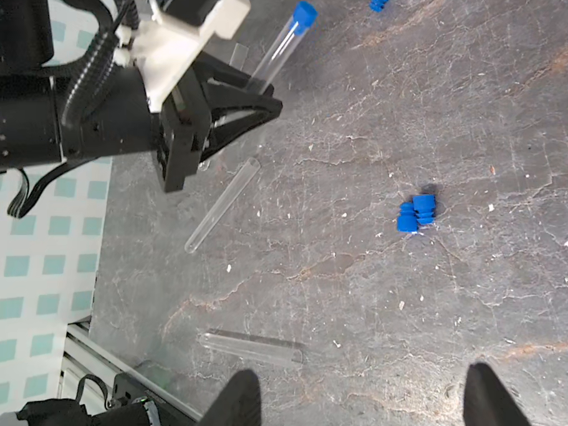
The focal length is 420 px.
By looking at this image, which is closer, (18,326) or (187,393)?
(187,393)

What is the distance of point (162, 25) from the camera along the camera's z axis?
251mm

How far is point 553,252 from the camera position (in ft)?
0.809

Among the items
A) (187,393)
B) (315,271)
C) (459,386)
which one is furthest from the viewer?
(187,393)

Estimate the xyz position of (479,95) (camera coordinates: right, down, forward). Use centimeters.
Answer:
(14.6, -8.1, 28.6)

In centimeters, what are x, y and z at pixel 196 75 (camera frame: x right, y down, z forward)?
(-6.2, -9.5, 31.5)

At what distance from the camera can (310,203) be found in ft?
1.335

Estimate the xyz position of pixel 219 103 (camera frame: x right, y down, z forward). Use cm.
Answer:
(-4.6, -7.7, 32.0)

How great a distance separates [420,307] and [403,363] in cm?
4.3

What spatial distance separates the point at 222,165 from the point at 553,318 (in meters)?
0.380

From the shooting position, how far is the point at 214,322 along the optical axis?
1.665 feet

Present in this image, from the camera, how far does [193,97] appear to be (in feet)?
0.985

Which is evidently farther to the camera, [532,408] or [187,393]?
[187,393]

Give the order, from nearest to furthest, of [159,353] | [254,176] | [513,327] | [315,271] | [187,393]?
[513,327] < [315,271] < [254,176] < [187,393] < [159,353]

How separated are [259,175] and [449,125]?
22.4cm

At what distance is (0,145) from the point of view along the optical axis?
0.283m

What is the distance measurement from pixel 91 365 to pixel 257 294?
0.391 metres

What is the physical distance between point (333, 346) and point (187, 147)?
20.0 cm

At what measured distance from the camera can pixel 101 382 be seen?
2.240ft

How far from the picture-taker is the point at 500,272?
0.271 metres

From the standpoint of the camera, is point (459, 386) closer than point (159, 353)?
Yes

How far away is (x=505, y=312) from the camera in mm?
269

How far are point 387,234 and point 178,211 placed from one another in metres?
0.330
